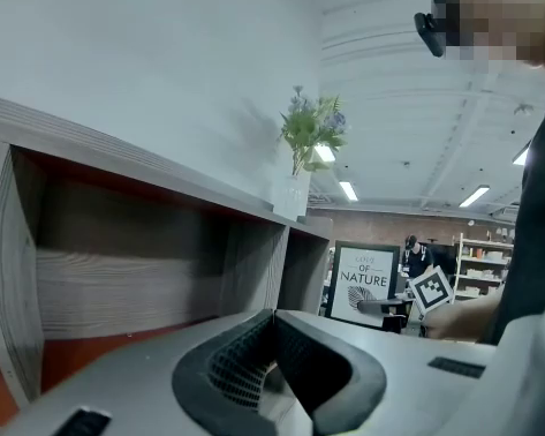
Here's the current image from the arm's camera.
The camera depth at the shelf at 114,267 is 7 in.
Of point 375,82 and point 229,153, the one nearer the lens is point 229,153.
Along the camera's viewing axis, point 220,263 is 13 in out.
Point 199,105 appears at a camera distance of 10 in.
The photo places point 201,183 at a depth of 11 in.
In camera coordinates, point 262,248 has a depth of 11 in.
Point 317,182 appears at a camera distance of 157 in.
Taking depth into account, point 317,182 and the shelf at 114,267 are 162 in apart.
